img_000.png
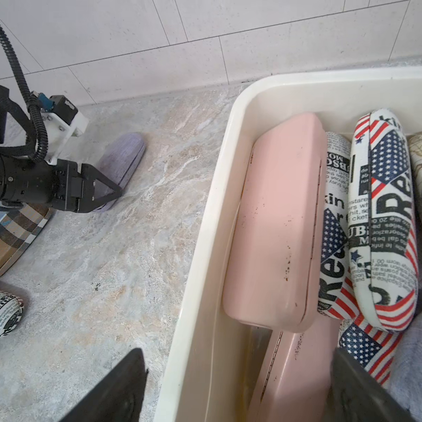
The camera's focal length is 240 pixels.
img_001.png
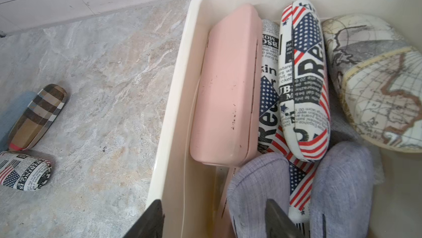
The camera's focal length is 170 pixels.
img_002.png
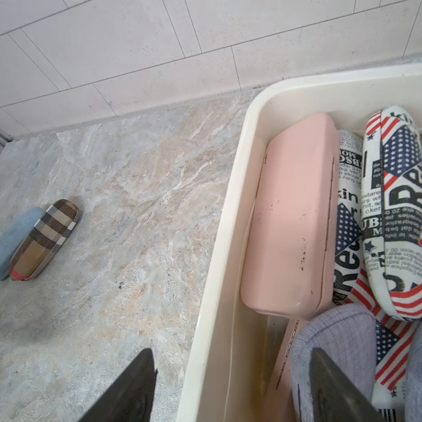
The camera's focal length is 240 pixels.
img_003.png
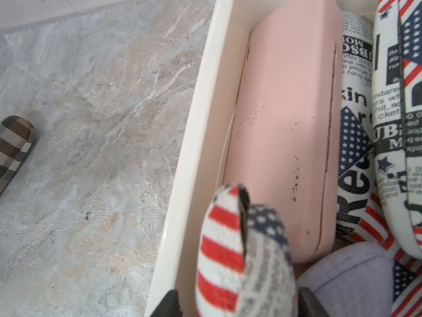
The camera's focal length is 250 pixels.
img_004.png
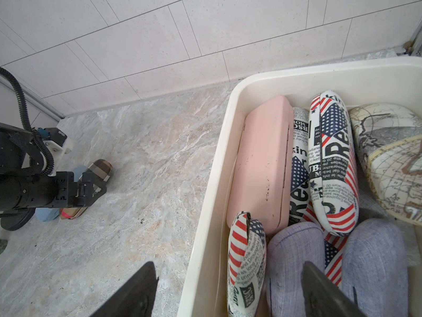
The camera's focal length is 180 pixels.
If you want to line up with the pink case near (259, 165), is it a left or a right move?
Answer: Right
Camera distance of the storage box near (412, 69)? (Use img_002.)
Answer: About 19.8 centimeters
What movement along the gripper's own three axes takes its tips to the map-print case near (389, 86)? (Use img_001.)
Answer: Right: 13.4 centimeters, up: 4.6 centimeters, forward: 6.0 centimeters
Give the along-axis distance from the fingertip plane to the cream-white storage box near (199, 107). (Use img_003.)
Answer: About 8.4 centimeters
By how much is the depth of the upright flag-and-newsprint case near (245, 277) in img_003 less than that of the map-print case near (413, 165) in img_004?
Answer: 8.1 centimeters
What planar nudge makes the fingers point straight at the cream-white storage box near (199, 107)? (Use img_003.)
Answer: Left: 2.3 centimeters, up: 4.7 centimeters
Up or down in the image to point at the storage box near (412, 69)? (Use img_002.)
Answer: Up
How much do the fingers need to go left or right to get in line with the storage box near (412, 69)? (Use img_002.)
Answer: Right: 15.2 centimeters
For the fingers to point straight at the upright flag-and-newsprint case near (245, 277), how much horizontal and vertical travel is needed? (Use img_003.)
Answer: Right: 0.2 centimeters, up: 2.9 centimeters
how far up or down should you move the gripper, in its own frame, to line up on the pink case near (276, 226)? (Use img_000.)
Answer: Up: 0.9 centimeters
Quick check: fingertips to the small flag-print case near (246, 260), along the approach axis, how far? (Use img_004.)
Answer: About 1.8 centimeters
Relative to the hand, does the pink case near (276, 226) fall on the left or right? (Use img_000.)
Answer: Right
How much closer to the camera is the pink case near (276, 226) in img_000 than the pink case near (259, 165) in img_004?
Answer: 2.9 centimeters
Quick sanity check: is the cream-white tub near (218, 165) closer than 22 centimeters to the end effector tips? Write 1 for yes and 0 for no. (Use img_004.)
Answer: 1
